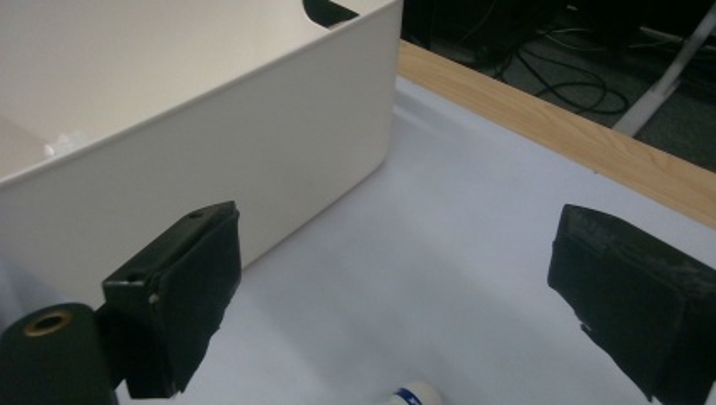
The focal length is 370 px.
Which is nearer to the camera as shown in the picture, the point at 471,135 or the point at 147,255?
the point at 147,255

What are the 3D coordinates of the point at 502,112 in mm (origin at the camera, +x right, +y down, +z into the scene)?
(159, -98, 401)

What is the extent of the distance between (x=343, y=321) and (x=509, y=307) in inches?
4.32

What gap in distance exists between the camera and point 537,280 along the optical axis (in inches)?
9.98

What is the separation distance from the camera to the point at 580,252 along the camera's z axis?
79 millimetres

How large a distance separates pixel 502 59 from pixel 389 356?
62.76 inches

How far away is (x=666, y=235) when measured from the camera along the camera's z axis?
274mm

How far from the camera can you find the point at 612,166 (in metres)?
0.35

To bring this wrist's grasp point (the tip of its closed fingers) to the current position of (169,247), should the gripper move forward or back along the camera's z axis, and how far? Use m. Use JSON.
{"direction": "back", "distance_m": 0.045}

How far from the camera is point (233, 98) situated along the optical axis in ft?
0.54

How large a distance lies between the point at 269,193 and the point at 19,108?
7.64 inches

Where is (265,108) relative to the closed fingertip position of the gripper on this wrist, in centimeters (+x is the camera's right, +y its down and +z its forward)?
(-5.4, -5.2, 6.8)

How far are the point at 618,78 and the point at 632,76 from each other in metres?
0.06

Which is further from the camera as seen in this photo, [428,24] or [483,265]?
[428,24]

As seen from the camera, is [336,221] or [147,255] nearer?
[147,255]

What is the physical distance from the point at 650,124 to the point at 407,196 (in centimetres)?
139.6

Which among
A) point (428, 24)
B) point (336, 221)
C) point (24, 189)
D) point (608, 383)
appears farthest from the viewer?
point (428, 24)

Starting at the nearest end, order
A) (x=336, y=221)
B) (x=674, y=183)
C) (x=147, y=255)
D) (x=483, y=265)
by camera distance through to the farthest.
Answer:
(x=147, y=255) → (x=483, y=265) → (x=336, y=221) → (x=674, y=183)

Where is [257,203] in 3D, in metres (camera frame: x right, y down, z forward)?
(-0.060, 0.001, 0.221)

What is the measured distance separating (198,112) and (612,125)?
4.880 ft

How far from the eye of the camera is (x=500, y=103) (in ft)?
1.35

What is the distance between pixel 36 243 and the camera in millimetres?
145

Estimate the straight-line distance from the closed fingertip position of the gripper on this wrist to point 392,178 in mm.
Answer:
207

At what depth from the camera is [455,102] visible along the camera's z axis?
0.41 meters

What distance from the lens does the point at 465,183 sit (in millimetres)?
311

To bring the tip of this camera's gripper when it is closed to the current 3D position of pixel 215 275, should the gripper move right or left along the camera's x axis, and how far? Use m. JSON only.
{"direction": "left", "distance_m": 0.038}

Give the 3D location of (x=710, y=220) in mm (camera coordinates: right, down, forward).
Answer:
(295, 16, 305)
